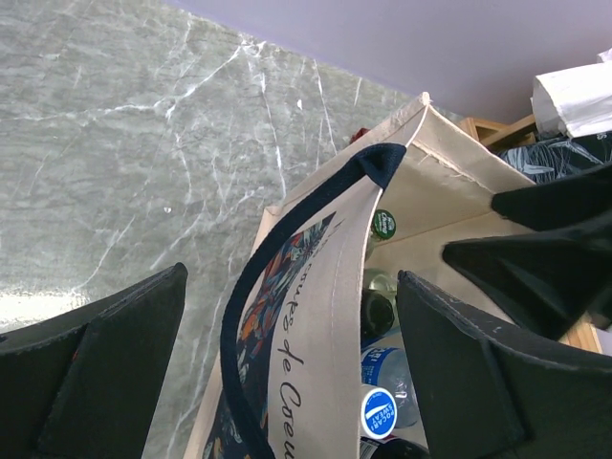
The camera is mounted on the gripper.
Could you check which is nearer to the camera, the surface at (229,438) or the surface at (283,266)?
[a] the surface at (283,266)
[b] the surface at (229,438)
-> [b]
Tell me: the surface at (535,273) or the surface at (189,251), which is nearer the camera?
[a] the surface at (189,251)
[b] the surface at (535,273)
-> [b]
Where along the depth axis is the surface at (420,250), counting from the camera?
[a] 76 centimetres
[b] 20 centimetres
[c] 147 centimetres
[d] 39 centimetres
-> [d]
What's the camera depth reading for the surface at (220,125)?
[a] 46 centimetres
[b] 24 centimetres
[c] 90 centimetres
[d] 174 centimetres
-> [a]
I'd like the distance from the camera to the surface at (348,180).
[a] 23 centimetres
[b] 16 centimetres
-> [a]
